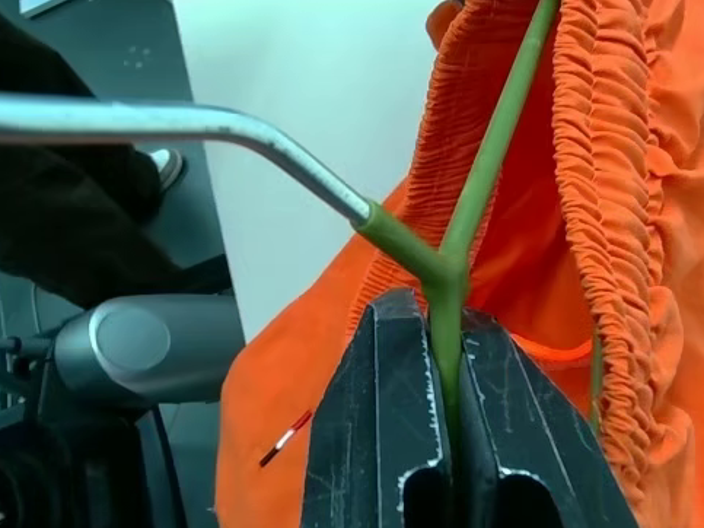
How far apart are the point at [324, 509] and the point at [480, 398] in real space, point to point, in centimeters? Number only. 2.1
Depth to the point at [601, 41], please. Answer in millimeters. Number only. 105
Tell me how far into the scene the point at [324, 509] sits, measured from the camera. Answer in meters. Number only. 0.057
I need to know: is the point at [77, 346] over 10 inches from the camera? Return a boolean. True
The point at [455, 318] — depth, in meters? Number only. 0.077
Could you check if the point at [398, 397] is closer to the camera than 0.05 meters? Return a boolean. False
